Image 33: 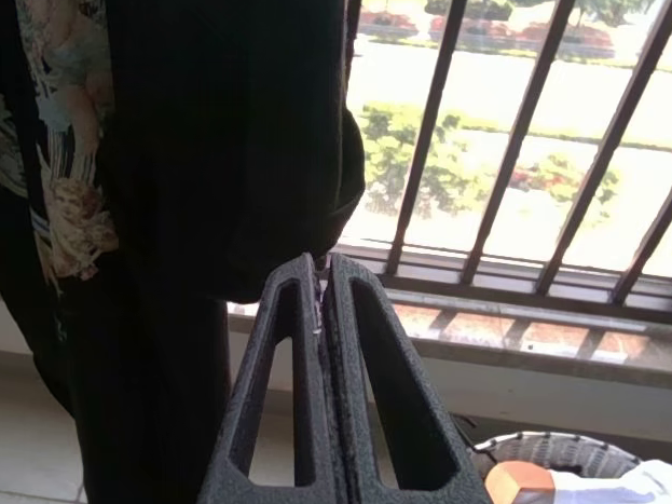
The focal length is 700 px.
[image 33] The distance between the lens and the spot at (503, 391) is 1.4 m.
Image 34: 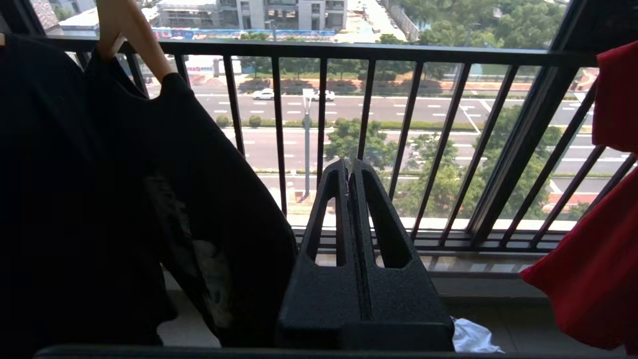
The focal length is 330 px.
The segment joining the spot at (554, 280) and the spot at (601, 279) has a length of 0.1 m.
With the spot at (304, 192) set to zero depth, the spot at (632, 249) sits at -0.8 m.
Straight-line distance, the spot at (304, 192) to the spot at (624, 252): 1.0 m.
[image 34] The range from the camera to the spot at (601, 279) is 0.6 m.
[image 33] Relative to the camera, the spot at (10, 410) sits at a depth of 1.3 m.
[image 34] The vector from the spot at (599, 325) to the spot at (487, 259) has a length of 0.9 m.
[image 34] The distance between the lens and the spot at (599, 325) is 0.6 m.
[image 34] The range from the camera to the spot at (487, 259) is 1.4 m.
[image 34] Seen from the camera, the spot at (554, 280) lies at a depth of 0.7 m.
